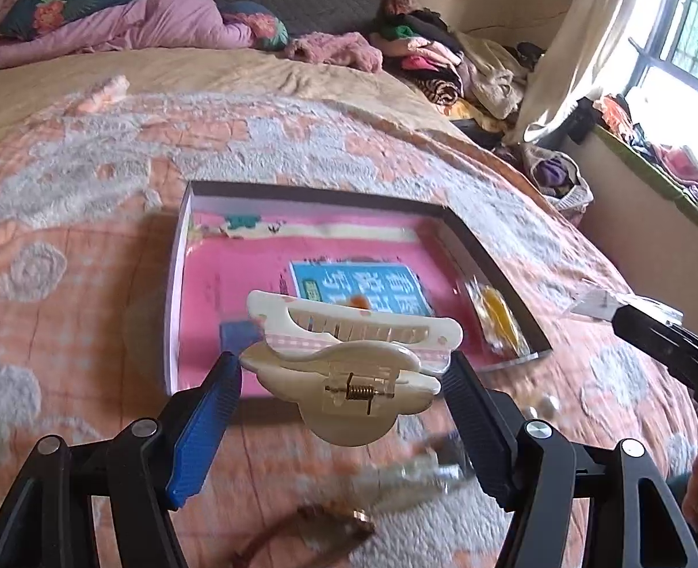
1. How much farther from the camera is the spot at (114, 49) than the spot at (302, 370)? Roughly is fine.
78 cm
2. Find the distance between the spot at (499, 124) and the spot at (302, 370). Roughly is fine.
188 cm
3. Out of the spot at (174, 174) and the spot at (575, 143), which is closer in?
The spot at (174, 174)
4. camera to the spot at (384, 294) distance pls
Roughly is fine.
32 cm
5. What distance is the spot at (499, 124) from the camera at? Roughly is fine.
159 cm
6. What's the camera's distance to the spot at (418, 8)? Roughly is fine.
154 cm
7. Any idea how far the spot at (418, 8) is from the spot at (174, 174)? Roughly is fine.
195 cm
8. Tell me how far it is between the spot at (114, 49) and the spot at (575, 143). Roughly is fine.
230 cm
